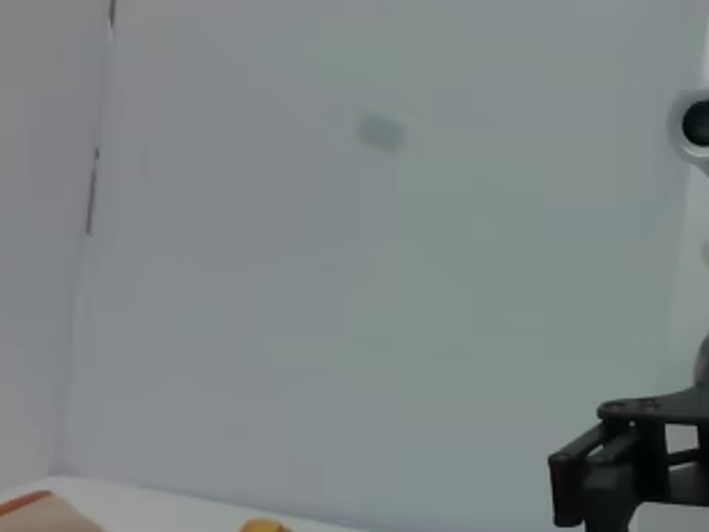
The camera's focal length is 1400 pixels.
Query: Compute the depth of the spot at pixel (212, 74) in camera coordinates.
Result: 35 inches or so.
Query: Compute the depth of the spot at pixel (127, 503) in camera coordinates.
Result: 34 inches or so.
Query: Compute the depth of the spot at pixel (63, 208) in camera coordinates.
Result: 35 inches or so.
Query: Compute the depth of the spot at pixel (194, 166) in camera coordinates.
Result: 35 inches or so.
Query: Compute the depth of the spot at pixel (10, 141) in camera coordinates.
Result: 32 inches or so.
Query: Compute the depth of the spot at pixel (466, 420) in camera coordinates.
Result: 34 inches or so.
